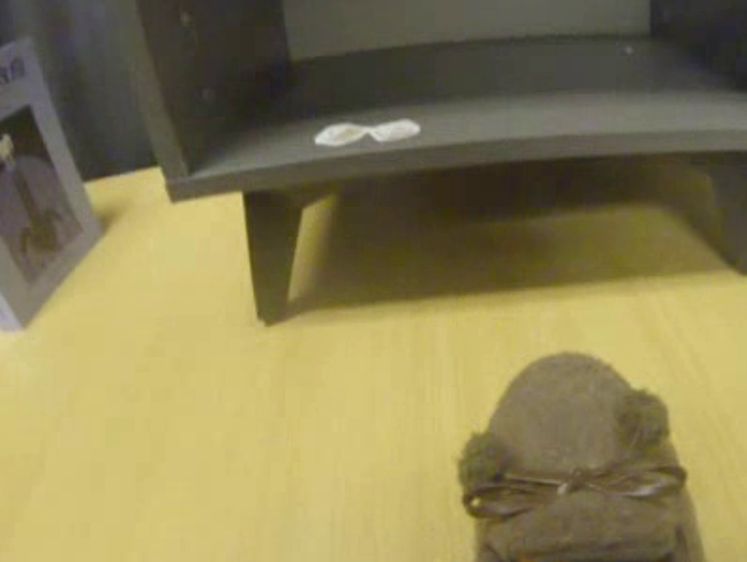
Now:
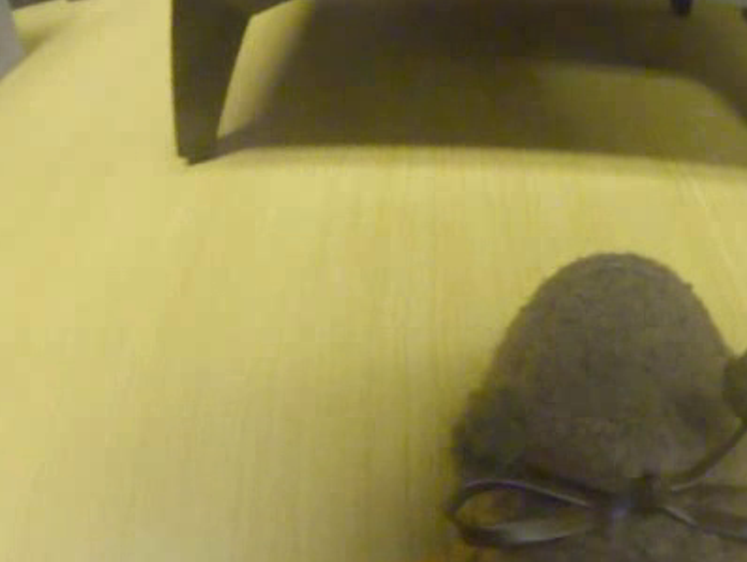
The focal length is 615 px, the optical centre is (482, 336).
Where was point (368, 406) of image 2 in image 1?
[422, 476]
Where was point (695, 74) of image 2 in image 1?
[653, 200]
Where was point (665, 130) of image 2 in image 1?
[628, 255]
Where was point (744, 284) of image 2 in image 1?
[691, 362]
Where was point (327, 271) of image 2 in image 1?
[384, 391]
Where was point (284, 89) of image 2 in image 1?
[335, 259]
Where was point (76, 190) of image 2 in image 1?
[182, 346]
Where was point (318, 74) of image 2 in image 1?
[359, 245]
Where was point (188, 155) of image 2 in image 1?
[266, 318]
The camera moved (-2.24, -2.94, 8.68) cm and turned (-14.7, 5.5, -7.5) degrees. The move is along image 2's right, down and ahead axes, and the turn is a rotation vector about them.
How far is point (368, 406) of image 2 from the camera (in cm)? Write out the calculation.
Match in image 1: (422, 476)
Lens distortion: too large to triangulate
Estimated depth ≈ 19.2 cm
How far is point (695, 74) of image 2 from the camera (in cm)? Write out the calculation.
Match in image 1: (653, 200)
Lens distortion: too large to triangulate
Estimated depth ≈ 36.0 cm
